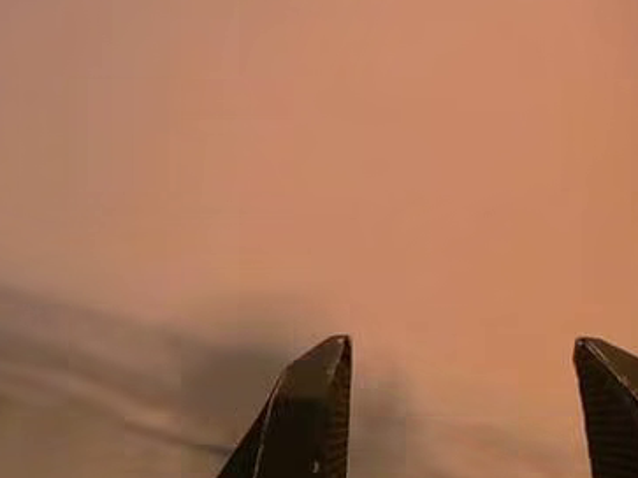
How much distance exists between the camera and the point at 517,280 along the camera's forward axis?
1.134 feet

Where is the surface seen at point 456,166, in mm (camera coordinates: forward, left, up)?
(378, -73, 39)

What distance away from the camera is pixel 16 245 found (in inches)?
17.59

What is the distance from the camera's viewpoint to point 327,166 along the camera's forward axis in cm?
39.2

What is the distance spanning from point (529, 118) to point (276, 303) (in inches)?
6.63

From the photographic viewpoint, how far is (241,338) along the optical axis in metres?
0.375

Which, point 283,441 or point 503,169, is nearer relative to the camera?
point 283,441

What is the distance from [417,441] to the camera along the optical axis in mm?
341

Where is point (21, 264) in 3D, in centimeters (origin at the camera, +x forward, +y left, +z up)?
(45.2, 17.7, -1.6)

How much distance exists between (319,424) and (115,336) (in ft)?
1.214

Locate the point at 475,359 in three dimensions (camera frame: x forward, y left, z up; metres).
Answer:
(0.335, -0.075, -0.058)

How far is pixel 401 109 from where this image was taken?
0.399 m

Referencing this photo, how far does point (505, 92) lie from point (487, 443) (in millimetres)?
191

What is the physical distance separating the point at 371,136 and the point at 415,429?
160 mm

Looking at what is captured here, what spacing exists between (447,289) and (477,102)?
11.1cm

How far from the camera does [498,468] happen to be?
1.083 feet

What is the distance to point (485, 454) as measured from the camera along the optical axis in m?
0.329

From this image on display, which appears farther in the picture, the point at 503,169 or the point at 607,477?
the point at 503,169

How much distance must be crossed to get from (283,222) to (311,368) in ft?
0.928

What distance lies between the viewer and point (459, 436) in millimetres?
331
